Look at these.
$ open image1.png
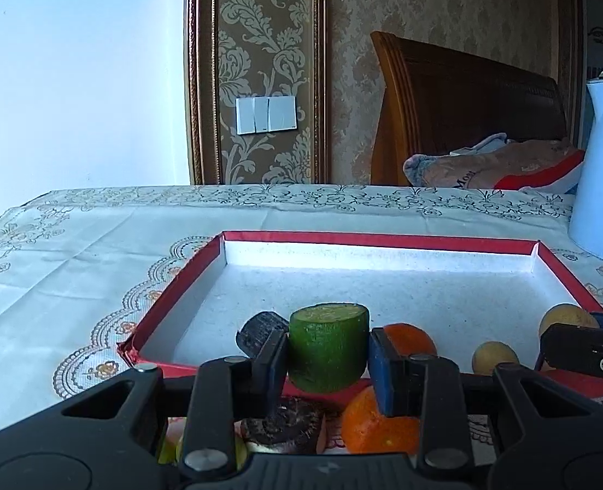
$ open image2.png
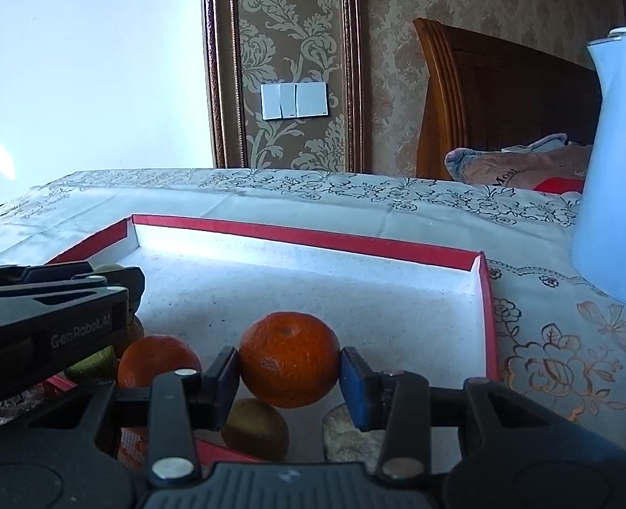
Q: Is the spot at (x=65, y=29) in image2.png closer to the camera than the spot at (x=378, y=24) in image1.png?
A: yes
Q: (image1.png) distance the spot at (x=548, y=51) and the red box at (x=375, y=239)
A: 2636mm
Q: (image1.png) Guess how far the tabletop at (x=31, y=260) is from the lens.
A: 414mm
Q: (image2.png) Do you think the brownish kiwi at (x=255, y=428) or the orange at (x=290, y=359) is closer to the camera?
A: the orange
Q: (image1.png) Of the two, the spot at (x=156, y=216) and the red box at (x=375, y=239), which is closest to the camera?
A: the red box at (x=375, y=239)
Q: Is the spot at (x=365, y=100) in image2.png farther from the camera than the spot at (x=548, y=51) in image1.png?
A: no
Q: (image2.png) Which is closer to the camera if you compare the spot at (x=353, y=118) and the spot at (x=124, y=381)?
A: the spot at (x=124, y=381)
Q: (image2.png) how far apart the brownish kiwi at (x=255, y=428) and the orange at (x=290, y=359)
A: 45mm
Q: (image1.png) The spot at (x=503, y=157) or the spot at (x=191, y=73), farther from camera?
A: the spot at (x=503, y=157)
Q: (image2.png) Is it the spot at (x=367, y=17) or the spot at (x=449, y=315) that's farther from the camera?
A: the spot at (x=367, y=17)
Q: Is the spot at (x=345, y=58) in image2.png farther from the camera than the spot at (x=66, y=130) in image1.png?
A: yes
